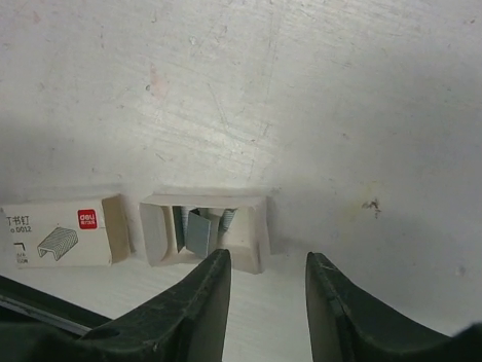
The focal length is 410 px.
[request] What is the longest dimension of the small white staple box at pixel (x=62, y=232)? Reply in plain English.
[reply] Measured along its longest side, the small white staple box at pixel (x=62, y=232) is about 5.1 centimetres.
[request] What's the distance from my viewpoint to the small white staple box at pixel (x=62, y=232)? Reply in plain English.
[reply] From the viewpoint of this photo, the small white staple box at pixel (x=62, y=232) is 17.4 centimetres away.
